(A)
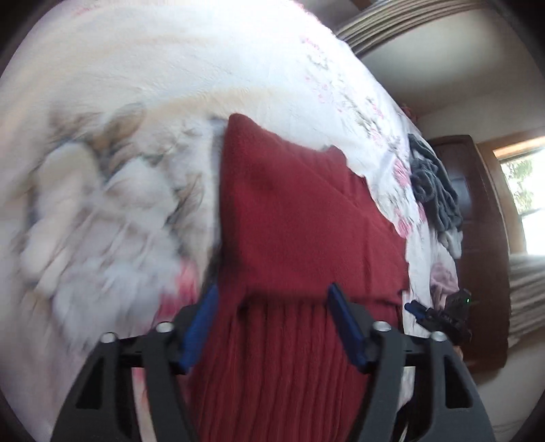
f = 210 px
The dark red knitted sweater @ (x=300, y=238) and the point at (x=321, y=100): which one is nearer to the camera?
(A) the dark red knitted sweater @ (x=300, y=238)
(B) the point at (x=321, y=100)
A
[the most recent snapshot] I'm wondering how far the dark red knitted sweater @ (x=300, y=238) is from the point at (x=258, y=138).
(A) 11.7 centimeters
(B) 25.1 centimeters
A
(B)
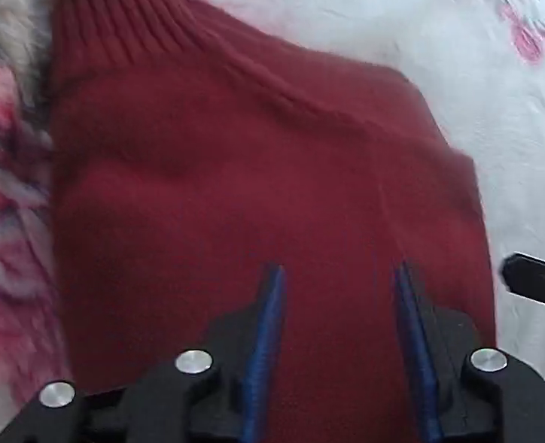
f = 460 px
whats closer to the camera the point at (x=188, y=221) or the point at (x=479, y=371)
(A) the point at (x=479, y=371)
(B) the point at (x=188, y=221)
A
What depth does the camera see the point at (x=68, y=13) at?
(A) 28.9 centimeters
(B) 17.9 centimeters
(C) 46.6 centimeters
B
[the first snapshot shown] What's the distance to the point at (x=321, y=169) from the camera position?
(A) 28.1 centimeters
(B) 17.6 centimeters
A
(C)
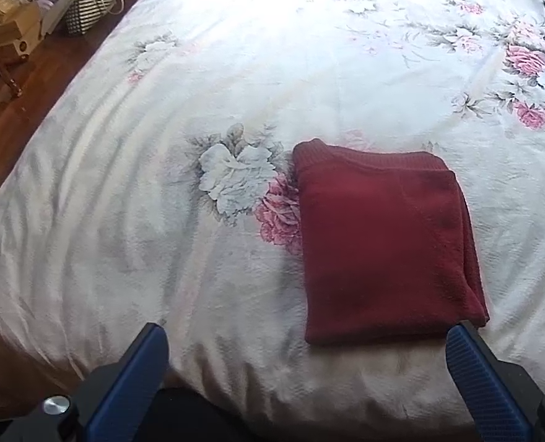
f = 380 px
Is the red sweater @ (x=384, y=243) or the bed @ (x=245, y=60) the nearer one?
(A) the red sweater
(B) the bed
A
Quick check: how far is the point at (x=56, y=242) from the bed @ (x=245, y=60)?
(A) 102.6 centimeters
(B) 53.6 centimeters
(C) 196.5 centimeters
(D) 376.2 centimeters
B
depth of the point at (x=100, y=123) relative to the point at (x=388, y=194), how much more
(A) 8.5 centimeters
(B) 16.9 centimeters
B
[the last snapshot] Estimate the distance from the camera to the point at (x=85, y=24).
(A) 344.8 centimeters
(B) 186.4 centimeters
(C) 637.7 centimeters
B
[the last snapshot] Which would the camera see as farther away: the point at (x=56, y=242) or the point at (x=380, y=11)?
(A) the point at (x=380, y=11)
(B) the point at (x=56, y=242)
A
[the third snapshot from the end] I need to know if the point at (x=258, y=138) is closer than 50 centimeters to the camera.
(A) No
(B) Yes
B
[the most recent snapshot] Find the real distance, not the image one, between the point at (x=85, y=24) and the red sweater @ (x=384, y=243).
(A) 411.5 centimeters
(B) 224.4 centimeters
B
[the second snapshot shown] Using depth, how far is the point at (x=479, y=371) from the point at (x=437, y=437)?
1.5 centimeters
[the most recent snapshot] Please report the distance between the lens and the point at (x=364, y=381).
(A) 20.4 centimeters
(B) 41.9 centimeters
B
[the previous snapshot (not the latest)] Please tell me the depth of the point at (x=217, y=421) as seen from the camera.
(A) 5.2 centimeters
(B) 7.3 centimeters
B
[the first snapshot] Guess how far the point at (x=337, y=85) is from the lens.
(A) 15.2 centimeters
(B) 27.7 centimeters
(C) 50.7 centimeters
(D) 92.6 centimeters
C
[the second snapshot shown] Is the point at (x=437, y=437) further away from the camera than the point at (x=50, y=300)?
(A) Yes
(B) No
B
